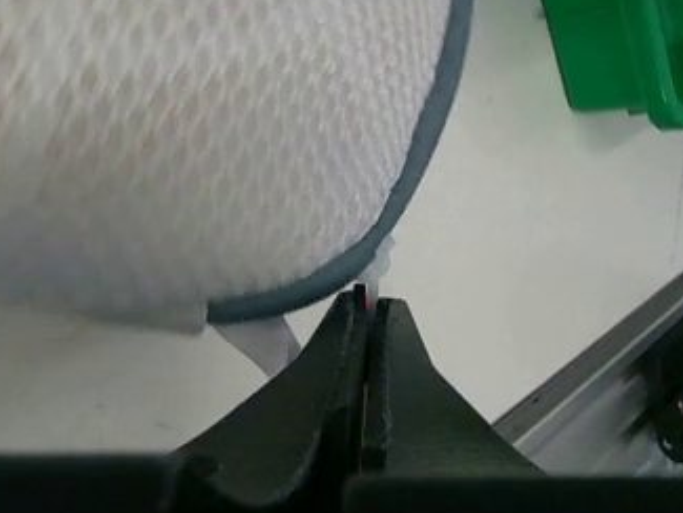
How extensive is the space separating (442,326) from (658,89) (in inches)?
5.66

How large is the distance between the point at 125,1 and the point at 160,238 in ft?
0.12

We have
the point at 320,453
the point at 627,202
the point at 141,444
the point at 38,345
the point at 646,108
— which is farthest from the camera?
the point at 627,202

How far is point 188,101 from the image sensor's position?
130mm

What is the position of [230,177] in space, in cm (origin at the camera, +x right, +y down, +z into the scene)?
(-1.8, -1.3, 13.5)

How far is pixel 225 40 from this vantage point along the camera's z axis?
13.3 centimetres

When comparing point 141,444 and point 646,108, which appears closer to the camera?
point 141,444

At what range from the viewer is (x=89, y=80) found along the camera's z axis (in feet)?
0.40

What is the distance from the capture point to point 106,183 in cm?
12.6

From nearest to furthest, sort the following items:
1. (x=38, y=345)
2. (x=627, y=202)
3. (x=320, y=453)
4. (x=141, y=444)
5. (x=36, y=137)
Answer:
(x=320, y=453), (x=36, y=137), (x=38, y=345), (x=141, y=444), (x=627, y=202)

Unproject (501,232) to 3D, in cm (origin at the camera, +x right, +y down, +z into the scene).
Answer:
(7.4, -1.1, 37.6)

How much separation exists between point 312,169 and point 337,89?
15mm

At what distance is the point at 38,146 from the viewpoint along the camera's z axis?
0.12 meters

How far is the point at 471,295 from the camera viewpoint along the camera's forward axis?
364 millimetres

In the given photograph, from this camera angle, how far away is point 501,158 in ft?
1.23

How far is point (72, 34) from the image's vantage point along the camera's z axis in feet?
0.40

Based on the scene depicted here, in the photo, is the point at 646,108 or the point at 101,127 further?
the point at 646,108

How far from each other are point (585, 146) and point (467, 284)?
4.49 inches

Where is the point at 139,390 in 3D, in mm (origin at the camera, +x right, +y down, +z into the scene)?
(-63, 42, 268)

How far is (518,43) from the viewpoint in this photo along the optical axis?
15.09 inches

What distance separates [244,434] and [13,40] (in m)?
0.07

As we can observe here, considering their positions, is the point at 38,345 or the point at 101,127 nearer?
the point at 101,127

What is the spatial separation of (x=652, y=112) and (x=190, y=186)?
0.29 m
